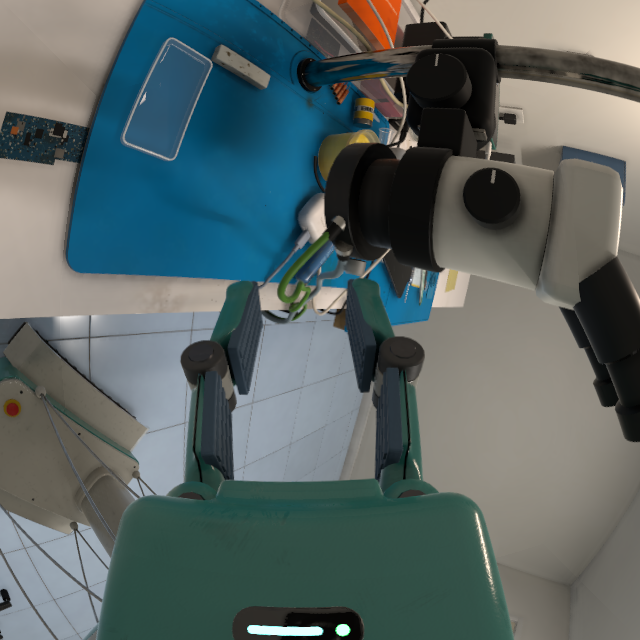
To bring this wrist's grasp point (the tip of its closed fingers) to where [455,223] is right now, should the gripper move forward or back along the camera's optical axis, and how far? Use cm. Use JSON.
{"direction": "forward", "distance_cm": 2.2}

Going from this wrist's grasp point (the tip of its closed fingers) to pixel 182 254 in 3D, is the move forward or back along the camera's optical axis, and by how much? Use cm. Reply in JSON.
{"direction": "forward", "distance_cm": 12.0}

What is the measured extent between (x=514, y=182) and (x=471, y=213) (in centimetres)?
2.6

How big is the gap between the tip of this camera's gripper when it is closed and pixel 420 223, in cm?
8.5

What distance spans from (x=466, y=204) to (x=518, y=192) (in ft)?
0.085

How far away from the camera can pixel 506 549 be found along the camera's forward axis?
1992 millimetres

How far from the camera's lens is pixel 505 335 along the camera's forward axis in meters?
2.081

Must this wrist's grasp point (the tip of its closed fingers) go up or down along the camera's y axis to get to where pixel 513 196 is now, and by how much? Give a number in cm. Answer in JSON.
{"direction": "up", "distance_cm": 5.6}

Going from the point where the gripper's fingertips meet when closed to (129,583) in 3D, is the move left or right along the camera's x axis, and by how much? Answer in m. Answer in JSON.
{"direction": "left", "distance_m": 0.024}

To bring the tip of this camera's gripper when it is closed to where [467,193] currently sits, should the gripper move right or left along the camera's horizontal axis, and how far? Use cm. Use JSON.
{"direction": "right", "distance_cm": 7.6}

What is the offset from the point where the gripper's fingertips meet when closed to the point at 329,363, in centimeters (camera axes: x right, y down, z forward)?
(6.8, 27.8, 197.0)

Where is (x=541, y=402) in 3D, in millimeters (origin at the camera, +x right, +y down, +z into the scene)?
(1566, 583, 1927)

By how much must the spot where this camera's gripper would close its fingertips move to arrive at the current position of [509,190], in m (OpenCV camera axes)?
(0.092, -0.059, -0.012)

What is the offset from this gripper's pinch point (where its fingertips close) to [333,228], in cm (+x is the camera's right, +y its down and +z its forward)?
(1.5, -5.6, 5.8)

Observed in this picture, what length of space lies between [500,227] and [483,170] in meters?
0.028

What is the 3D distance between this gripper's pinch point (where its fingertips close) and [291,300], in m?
0.096

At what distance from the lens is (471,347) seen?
222.7 centimetres

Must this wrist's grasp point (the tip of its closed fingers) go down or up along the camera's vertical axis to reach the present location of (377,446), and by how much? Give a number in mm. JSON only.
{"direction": "down", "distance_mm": 38}

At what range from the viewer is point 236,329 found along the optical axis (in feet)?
0.369

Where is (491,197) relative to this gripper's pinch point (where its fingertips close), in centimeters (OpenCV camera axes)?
(8.5, -5.6, -0.6)
